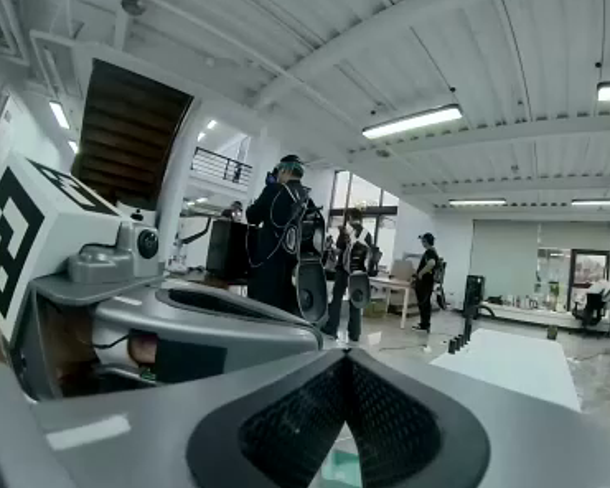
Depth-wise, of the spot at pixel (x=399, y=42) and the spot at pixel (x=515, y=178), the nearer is the spot at pixel (x=399, y=42).
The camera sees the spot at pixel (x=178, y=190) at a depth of 277 cm.
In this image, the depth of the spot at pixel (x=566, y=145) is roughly 193 cm.
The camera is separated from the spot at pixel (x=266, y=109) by 290 cm.
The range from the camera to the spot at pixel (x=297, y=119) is 319 cm.
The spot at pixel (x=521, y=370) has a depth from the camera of 93 cm.
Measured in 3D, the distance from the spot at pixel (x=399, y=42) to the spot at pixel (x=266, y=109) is 181 cm.
